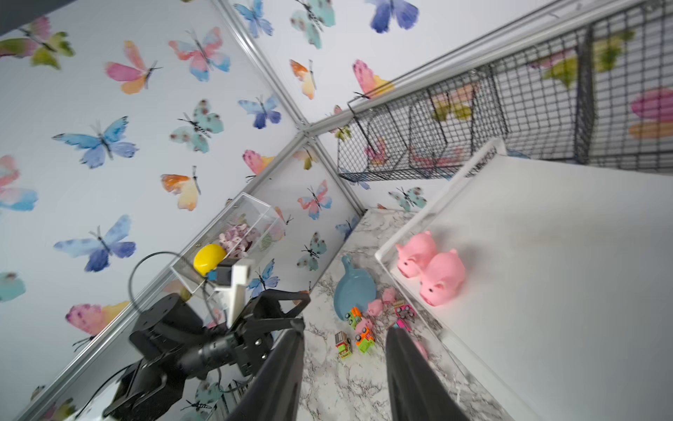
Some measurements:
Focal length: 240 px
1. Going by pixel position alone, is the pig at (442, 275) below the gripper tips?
no
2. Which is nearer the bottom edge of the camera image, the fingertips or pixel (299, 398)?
pixel (299, 398)
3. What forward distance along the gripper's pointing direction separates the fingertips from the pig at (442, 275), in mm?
99mm
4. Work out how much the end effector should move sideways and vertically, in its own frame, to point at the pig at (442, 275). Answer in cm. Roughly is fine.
right: 9cm; down: 5cm
